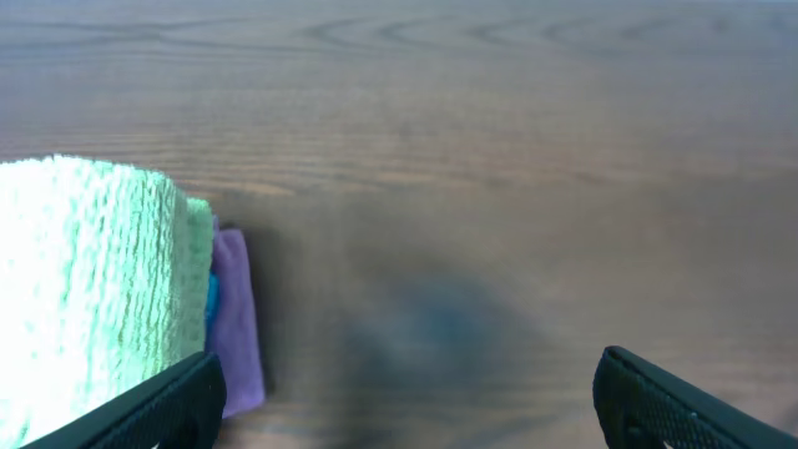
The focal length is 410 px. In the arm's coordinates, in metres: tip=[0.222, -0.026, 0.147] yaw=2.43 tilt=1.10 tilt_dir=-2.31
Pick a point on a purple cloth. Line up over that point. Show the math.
Purple cloth: pixel (233, 331)
Where the gripper would land: below the picture
Error right in the picture ≈ -0.088 m
Error up in the picture ≈ 0.060 m
Picture right, in the arm's axes = (cos(yaw), sin(yaw)) = (cos(2.43), sin(2.43)) = (-0.757, 0.653)
Picture up, in the arm's axes = (-sin(yaw), cos(yaw)) = (-0.653, -0.757)
Move = error right × picture right + error up × picture up = -0.088 × (-0.757, 0.653) + 0.060 × (-0.653, -0.757) = (0.027, -0.103) m
Goal = tip + move = (0.222, -0.026) + (0.027, -0.103) = (0.249, -0.129) m
Length of the move = √(0.027² + (-0.103)²) = 0.106 m
Lined up before moving (within 0.02 m)? 0.106 ≥ 0.02, so no
